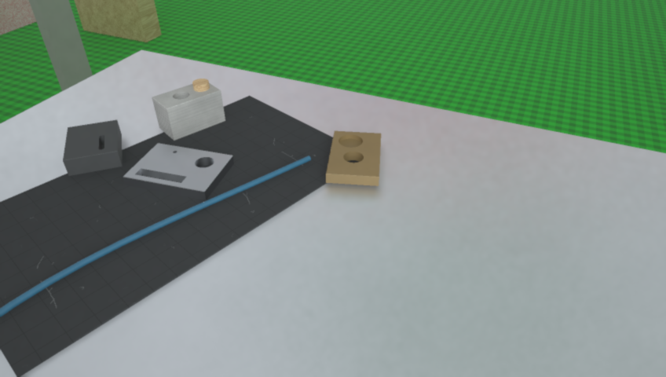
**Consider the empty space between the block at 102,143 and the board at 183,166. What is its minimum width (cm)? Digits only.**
2.4

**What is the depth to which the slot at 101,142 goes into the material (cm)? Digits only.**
1.1

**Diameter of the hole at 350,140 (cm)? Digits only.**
2.9

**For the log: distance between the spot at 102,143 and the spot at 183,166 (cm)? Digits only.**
11.8

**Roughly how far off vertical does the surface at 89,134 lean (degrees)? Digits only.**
90

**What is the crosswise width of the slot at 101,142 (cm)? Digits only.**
0.6

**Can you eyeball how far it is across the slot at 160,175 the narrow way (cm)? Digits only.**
1.2

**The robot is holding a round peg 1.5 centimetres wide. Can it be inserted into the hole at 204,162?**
yes

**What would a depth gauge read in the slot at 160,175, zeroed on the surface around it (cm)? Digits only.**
1.0

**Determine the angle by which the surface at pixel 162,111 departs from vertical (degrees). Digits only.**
1

